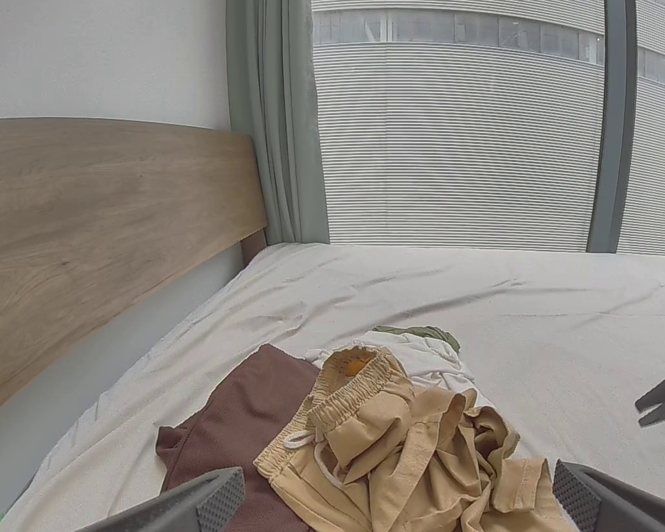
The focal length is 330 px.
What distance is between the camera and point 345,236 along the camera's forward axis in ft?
5.081

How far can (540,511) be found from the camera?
0.252 m

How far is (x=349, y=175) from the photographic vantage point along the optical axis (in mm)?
1480

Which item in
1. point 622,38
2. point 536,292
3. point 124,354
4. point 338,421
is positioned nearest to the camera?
point 338,421

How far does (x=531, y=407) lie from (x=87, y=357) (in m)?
0.802

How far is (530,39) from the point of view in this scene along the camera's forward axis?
1.179 metres

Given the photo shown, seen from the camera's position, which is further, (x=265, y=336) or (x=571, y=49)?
(x=571, y=49)

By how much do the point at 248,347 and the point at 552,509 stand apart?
1.901 ft

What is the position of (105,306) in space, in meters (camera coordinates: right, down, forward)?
(-0.448, 0.067, 0.597)

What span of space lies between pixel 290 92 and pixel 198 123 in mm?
374

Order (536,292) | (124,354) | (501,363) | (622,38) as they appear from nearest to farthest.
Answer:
(501,363) → (124,354) → (536,292) → (622,38)

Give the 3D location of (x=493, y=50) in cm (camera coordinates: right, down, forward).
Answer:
(66.4, -97.6, 122.8)

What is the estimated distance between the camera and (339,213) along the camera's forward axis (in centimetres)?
152.5

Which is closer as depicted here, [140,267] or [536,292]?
[140,267]

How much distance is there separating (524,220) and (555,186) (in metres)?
0.229

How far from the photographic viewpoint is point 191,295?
0.981m

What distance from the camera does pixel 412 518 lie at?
0.260 metres

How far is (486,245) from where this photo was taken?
1.452m

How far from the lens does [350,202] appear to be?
150.7 centimetres

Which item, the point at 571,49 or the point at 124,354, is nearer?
the point at 124,354

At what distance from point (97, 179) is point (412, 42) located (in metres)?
1.311

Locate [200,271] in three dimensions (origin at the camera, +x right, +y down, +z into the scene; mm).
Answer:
(-421, 12, 1044)

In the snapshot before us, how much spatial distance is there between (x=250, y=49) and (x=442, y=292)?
1197 mm
